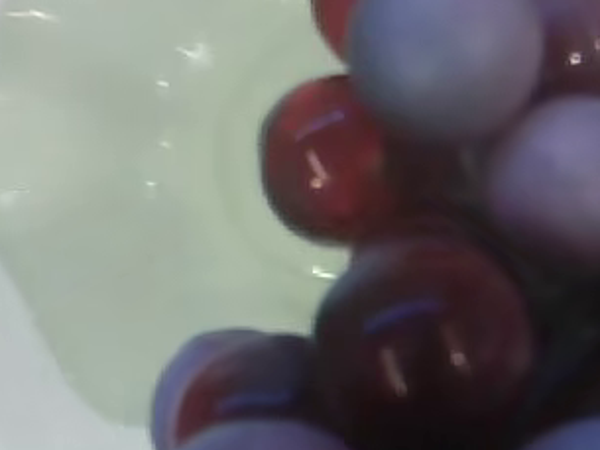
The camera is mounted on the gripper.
Need depth of the point at (x=268, y=313) from the camera. Roughly is fine. Don't use digits. -> Three hundred forty-eight millimetres.
Need depth of the point at (x=119, y=14) from the camera. Roughly is fine. Don't use digits. -> Three hundred fifty-eight millimetres.
Need depth of the point at (x=180, y=28) from the camera. Roughly is fine. Don't use digits. -> Three hundred forty-six millimetres.
Need depth of the point at (x=50, y=57) from the camera. Roughly is fine. Don't use digits. -> Three hundred seventy-three millimetres.
